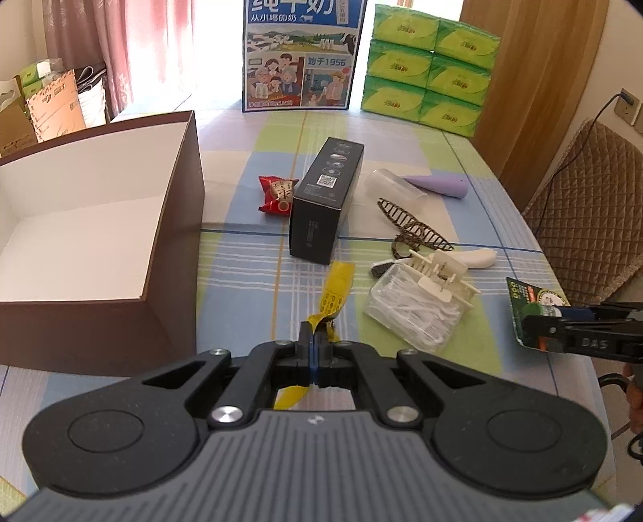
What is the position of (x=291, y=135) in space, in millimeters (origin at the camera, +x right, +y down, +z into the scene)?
(-41, -206, 488)

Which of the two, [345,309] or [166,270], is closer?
[166,270]

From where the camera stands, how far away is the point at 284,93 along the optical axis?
52.9 centimetres

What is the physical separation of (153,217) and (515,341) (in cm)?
44.3

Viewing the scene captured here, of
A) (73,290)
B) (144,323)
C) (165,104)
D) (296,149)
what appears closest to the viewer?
(144,323)

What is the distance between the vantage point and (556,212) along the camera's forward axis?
0.674 m

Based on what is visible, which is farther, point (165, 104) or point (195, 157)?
point (165, 104)

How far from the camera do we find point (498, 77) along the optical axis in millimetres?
564

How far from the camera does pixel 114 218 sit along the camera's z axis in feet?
1.049

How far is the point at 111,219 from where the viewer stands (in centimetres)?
31.8

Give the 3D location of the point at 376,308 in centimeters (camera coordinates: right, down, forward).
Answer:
(5.5, 4.8, 26.4)

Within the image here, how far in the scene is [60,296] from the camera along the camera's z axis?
9.41 inches

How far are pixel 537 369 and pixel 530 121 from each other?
2.501 feet

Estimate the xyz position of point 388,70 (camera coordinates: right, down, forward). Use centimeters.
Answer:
(14.9, -37.7, 51.7)

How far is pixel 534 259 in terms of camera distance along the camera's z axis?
0.351 m

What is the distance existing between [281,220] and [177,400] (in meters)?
0.298

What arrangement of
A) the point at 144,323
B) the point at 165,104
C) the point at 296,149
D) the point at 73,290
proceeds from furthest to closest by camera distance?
1. the point at 165,104
2. the point at 296,149
3. the point at 73,290
4. the point at 144,323

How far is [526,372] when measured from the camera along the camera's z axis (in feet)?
0.780

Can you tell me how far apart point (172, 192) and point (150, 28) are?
5.061 ft

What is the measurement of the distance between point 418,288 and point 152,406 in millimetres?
249

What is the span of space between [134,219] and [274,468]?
36.3cm

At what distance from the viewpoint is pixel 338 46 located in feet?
1.545

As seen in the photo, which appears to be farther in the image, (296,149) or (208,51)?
(208,51)
